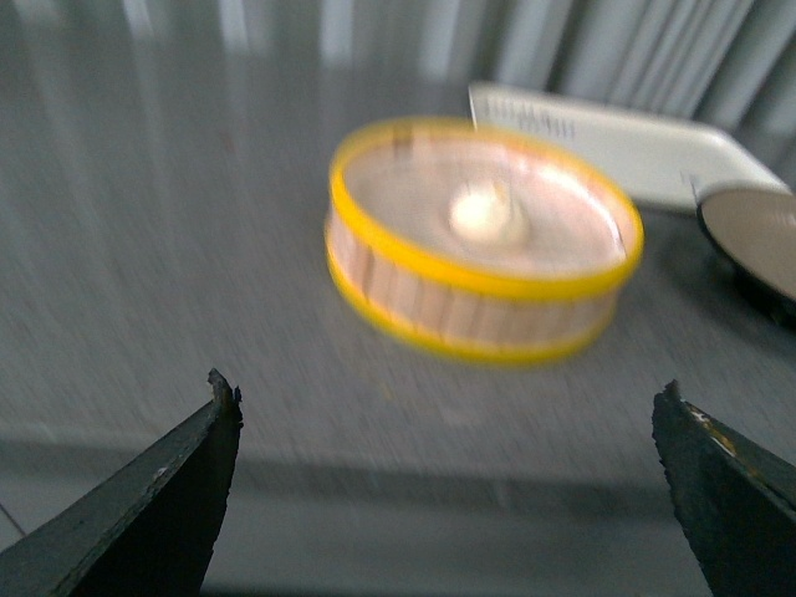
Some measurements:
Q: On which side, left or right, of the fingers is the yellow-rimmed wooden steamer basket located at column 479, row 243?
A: My answer: right.
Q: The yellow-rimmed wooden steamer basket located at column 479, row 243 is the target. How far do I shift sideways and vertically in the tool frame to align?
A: The gripper should go 1.9 inches right and 2.6 inches down.
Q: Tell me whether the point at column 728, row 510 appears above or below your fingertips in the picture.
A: The point at column 728, row 510 appears below the fingertips in the picture.
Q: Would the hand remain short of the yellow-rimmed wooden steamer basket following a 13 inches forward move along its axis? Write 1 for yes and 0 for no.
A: 0
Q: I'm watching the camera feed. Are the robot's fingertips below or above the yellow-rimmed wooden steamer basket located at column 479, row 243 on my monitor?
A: In the photo, the robot's fingertips are below the yellow-rimmed wooden steamer basket located at column 479, row 243.
